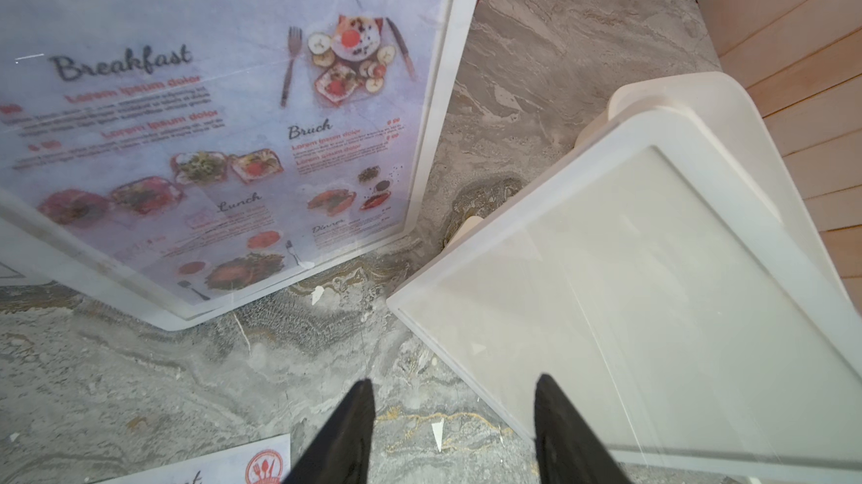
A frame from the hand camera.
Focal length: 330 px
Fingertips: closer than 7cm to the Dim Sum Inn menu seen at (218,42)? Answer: no
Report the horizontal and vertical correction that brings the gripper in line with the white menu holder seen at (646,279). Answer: Slide 6.8cm right and 1.3cm up.
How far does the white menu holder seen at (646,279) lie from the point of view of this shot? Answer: It's about 11.7cm away.
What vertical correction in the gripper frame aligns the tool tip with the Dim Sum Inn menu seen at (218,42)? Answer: It's 8.4cm up in the gripper's frame.
